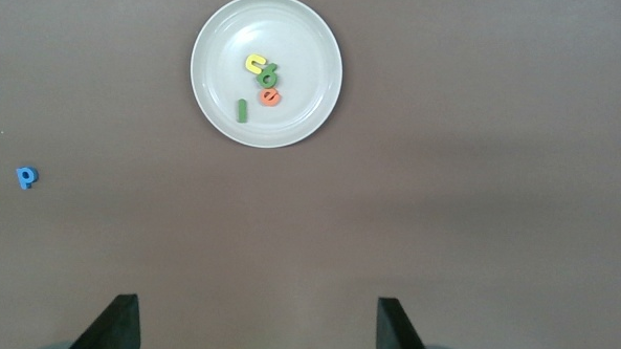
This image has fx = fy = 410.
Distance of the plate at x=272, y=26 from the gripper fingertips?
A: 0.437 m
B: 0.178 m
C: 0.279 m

A

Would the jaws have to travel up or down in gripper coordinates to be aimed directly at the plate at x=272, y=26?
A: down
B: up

B

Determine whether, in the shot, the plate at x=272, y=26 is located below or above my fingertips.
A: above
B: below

A

